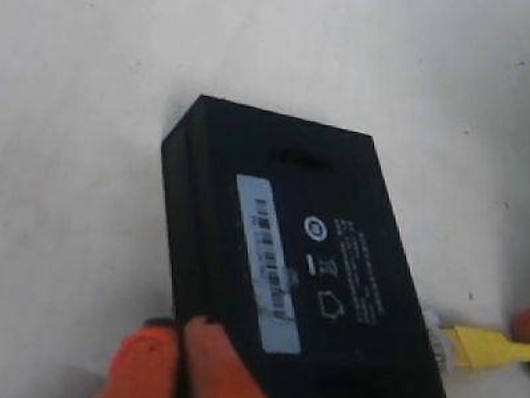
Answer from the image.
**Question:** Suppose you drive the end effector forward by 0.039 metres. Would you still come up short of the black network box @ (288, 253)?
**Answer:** No

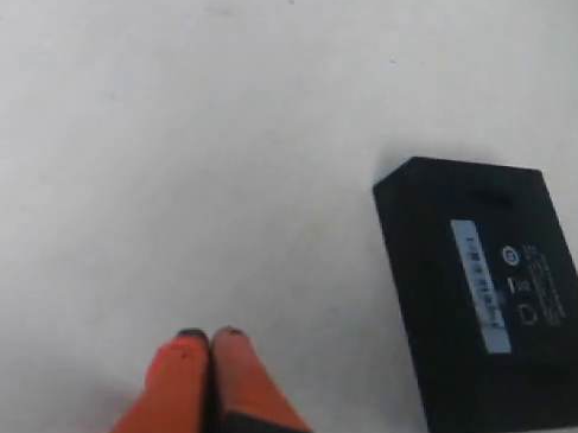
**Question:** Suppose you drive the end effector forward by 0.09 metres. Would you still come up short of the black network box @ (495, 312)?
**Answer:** No

